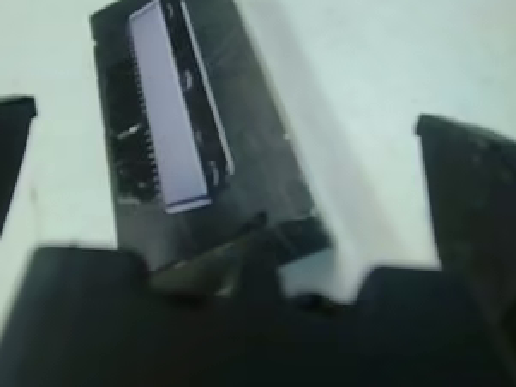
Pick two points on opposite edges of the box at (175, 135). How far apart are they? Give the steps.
Real size ≈ 5.2 cm
Edges: (110, 161), (273, 98)
Size in the image = √((273 - 110)² + (161 - 98)²) = 175 px
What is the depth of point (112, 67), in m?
0.171
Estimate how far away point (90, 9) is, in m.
0.245
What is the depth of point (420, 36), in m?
0.163
